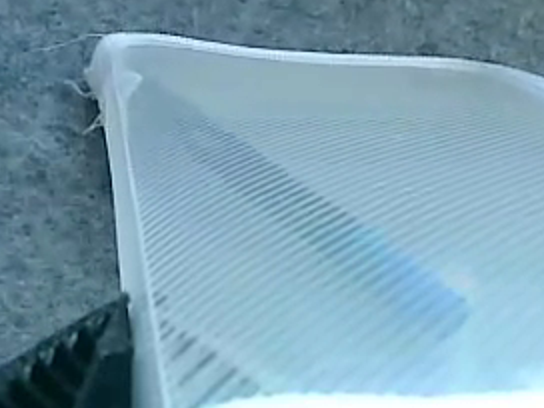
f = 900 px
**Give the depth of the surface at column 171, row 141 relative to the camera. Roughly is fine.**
0.25 meters

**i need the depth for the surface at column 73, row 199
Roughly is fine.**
0.26 meters

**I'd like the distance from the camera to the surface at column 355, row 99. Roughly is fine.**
0.26 meters

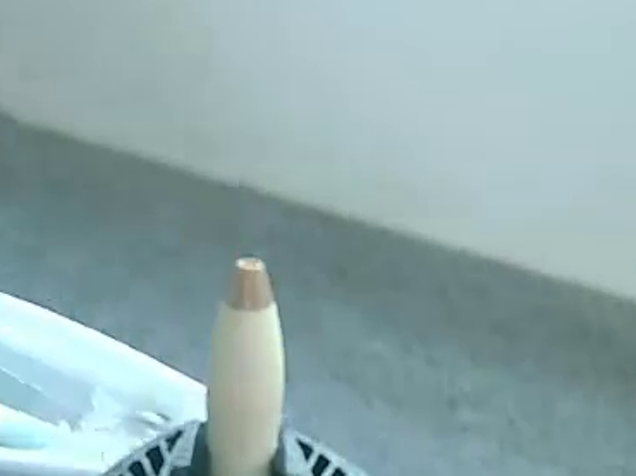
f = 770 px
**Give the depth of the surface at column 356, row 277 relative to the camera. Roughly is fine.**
0.53 meters

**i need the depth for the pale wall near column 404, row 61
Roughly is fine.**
0.52 meters

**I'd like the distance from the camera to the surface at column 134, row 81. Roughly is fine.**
0.66 meters

